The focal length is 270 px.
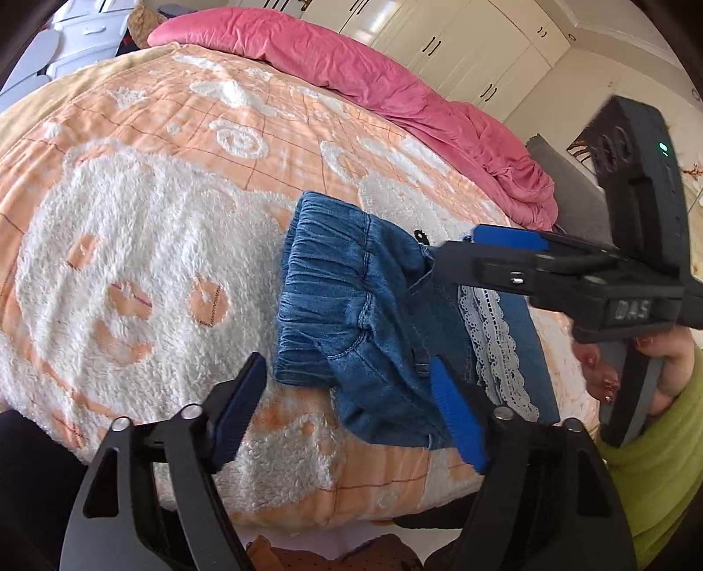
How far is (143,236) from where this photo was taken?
12.3 centimetres

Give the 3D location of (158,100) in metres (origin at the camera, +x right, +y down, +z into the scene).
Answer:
(-0.227, -0.226, 0.199)

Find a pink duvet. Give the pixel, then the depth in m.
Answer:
(395, 88), 0.672 m

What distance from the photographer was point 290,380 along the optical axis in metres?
0.126

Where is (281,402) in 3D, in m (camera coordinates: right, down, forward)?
(-0.034, 0.058, 0.127)

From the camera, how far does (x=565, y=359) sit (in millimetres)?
386

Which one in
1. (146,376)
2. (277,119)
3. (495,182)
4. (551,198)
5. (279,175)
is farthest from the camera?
(551,198)

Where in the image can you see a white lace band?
(491, 338)

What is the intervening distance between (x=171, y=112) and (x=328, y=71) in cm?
59.1

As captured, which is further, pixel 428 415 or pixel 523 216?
pixel 523 216

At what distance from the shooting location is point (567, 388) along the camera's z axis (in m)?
0.327

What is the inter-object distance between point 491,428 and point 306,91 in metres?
0.634

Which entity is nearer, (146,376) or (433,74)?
(146,376)

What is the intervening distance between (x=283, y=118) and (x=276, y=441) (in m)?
0.381

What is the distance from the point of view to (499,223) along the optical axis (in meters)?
0.661

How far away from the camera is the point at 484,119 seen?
2.856ft

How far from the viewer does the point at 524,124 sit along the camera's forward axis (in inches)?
76.99

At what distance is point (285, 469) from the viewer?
111mm

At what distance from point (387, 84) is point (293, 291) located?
85.9 centimetres
